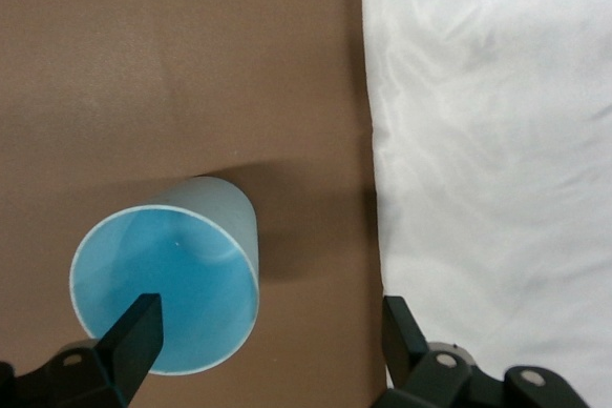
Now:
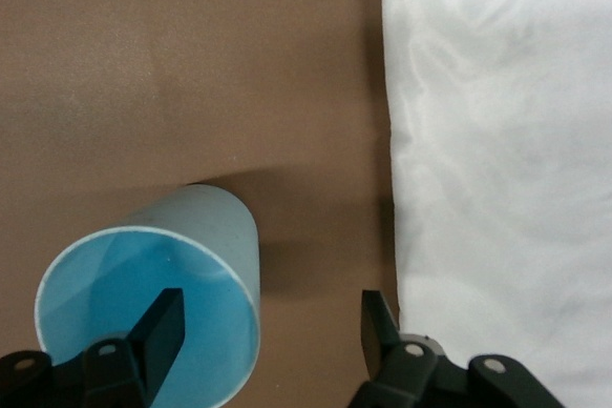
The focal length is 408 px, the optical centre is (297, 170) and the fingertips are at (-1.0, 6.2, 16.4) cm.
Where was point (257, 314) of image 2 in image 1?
[257, 287]
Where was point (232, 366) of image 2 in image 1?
[235, 327]
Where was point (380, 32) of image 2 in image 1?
[361, 41]
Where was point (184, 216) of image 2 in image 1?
[193, 200]
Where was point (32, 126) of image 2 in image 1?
[55, 126]
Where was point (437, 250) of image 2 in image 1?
[415, 233]
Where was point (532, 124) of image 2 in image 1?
[495, 121]
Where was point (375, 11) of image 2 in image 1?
[357, 23]
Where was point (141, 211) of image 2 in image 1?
[156, 197]
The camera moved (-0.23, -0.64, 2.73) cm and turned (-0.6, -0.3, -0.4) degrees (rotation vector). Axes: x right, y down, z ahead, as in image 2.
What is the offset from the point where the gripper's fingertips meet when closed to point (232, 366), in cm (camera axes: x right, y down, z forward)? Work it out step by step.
Match in image 1: (235, 327)
Lens distortion: small
Without the rotation = (235, 327) rotated by (0.6, 0.3, 0.4) degrees = (236, 322)
Shift in y = 322 - 366 = -44 px
Pixels from centre = 322 - 170 = 152 px
Depth = (focal length · move down - pixels from centre · move ahead) / shift = (408 · (-0.64) - 152 · 2.73) / (-44) = (-261.12 - 414.96) / (-44) = -676.08 / (-44) = 15.4 cm
Right of the camera = (x - centre x) · depth / focal length = (232 - 297) · 15.4 / 408 = -2.5 cm
Down from the camera = (y - centre y) · depth / focal length = (366 - 170) · 15.4 / 408 = 7.4 cm
From the fingertips = (right, down, depth) - fingertips = (-2.5, 7.4, 15.4) - (-1.0, 6.2, 16.4) = (-1.5, 1.2, -1.0) cm
Between the fingers? maybe
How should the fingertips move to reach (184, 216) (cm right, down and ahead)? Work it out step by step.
Match in image 1: (193, 200)
Lens distortion: small
Without the rotation = (193, 200) rotated by (0.6, 0.3, 0.4) degrees = (195, 195)
Shift in y = 195 - 216 = -21 px
Pixels from centre = 195 - 170 = 25 px
Depth = (focal length · move down - pixels from centre · move ahead) / shift = (408 · (-0.64) - 25 · 2.73) / (-21) = (-261.12 - 68.25) / (-21) = -329.37 / (-21) = 15.7 cm
Right of the camera = (x - centre x) · depth / focal length = (184 - 297) · 15.7 / 408 = -4.3 cm
Down from the camera = (y - centre y) · depth / focal length = (216 - 170) · 15.7 / 408 = 1.8 cm
From the fingertips = (right, down, depth) - fingertips = (-4.3, 1.8, 15.7) - (-1.0, 6.2, 16.4) = (-3.3, -4.4, -0.7) cm
Between the fingers? no
